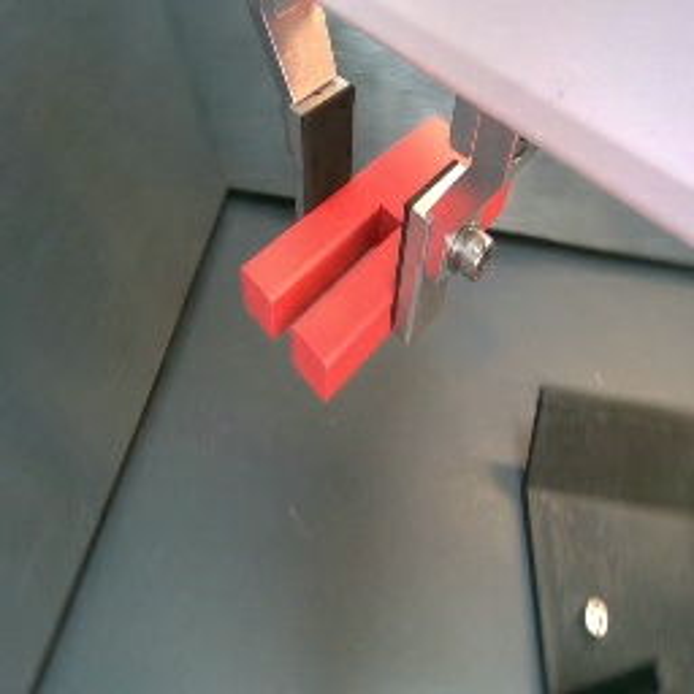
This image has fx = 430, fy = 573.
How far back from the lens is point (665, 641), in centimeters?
18.6 centimeters

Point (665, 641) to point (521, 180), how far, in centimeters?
22.0 centimeters

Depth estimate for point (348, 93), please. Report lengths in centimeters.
13.8 centimeters

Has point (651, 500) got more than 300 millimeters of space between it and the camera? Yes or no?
no

